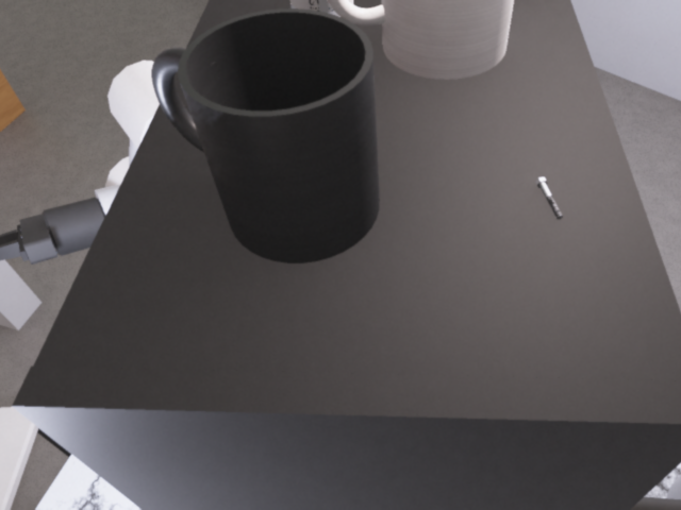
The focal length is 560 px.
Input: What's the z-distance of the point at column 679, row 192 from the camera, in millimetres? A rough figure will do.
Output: 2303 mm
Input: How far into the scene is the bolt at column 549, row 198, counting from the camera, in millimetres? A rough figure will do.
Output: 266 mm
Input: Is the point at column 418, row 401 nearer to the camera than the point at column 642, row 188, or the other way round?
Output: the point at column 418, row 401
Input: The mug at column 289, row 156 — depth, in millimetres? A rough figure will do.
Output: 210 mm
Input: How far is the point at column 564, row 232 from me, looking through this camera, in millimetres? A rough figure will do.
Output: 257 mm
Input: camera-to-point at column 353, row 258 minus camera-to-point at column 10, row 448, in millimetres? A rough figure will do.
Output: -1103 mm
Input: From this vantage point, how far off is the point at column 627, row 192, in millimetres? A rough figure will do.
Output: 269 mm
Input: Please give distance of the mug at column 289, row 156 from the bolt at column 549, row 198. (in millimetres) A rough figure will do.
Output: 132 mm
